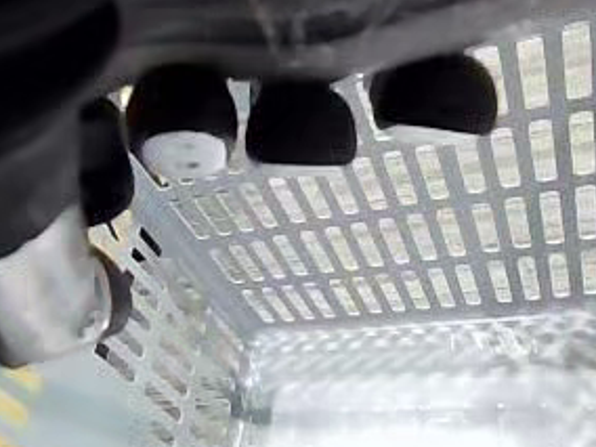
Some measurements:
[INFO] 3D distance between the spot at pixel (x=389, y=307) and the spot at pixel (x=368, y=349): 0.028 m
[INFO] depth reading for the spot at pixel (x=399, y=13): 0.084 m
[INFO] camera range to the spot at pixel (x=362, y=410): 0.365 m
[INFO] measured depth of the spot at pixel (x=462, y=351): 0.366 m
[INFO] depth to the spot at pixel (x=368, y=349): 0.383 m
